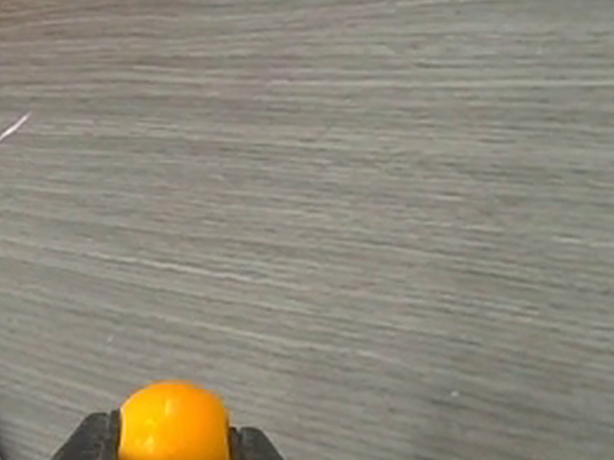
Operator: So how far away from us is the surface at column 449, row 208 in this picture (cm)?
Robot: About 26.5 centimetres from the camera.
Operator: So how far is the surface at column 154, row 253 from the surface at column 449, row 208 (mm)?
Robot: It comes to 101 millimetres.
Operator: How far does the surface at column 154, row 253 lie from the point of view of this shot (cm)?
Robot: Approximately 30.9 centimetres.
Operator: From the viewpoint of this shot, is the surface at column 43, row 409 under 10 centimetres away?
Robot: no
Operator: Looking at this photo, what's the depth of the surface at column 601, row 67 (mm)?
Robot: The surface at column 601, row 67 sits about 261 millimetres away.
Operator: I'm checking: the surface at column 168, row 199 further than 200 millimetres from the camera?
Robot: yes
